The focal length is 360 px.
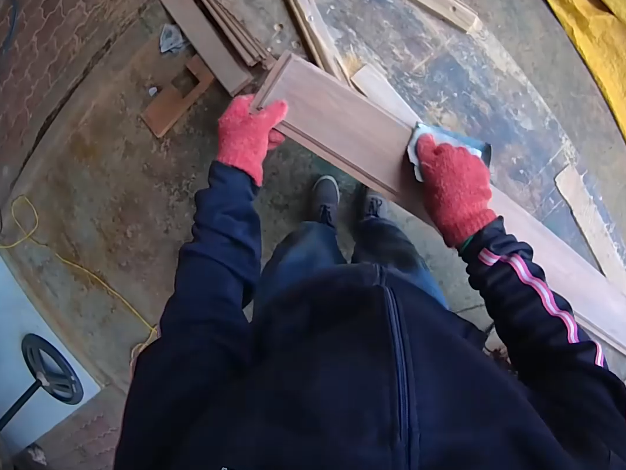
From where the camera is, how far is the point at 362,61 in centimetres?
45.4

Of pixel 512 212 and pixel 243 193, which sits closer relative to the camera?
pixel 243 193

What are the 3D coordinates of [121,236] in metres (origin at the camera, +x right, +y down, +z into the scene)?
(-0.778, 0.027, 1.325)

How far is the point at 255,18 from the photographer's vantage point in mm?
441

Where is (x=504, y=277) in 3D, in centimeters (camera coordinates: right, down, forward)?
(22.3, 5.5, 38.0)

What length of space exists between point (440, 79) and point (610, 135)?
1281 mm

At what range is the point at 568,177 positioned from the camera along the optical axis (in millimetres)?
484

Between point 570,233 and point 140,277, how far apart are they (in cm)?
147.2

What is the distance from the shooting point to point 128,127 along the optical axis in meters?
1.21

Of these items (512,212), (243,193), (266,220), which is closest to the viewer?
(243,193)

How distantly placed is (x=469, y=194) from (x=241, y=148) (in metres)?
0.28

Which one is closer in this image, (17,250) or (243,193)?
(243,193)

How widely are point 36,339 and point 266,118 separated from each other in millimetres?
1840

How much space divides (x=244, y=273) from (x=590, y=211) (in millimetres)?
576

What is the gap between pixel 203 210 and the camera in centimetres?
39.5

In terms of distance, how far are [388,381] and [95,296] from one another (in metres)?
1.62

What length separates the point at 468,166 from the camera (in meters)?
0.41

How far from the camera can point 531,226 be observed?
1.627ft

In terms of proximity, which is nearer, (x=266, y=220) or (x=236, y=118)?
(x=236, y=118)

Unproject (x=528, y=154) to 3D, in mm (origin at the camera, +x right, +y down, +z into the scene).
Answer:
(336, -118, 481)

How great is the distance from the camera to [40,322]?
1.39m

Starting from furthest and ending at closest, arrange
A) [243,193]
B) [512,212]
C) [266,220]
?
[266,220], [512,212], [243,193]

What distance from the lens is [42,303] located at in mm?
1392
